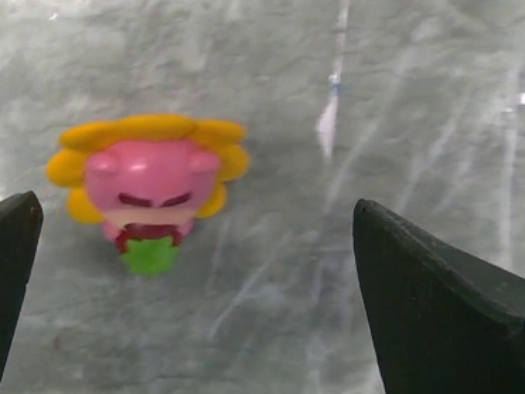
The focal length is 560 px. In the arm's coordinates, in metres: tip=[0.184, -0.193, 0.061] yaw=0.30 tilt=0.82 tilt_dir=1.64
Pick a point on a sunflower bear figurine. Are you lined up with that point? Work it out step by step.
Sunflower bear figurine: at (140, 176)
Spot straight below the gripper: (191, 208)
Offset right in the picture ≈ -0.015 m
Offset up in the picture ≈ 0.010 m
Picture right, in the arm's axes = (cos(yaw), sin(yaw)) = (cos(0.30), sin(0.30)) = (0.955, 0.296)
Picture up, in the arm's axes = (-sin(yaw), cos(yaw)) = (-0.296, 0.955)
Move = offset right * picture right + offset up * picture up = -0.015 * (0.955, 0.296) + 0.010 * (-0.296, 0.955) = (-0.017, 0.005) m
New position = tip + move = (0.184, -0.193) + (-0.017, 0.005) = (0.167, -0.188) m
Length of the move = sqrt((-0.017)^2 + 0.005^2) = 0.018 m
Lined up (within 0.02 m)? 0.018 < 0.02, so yes
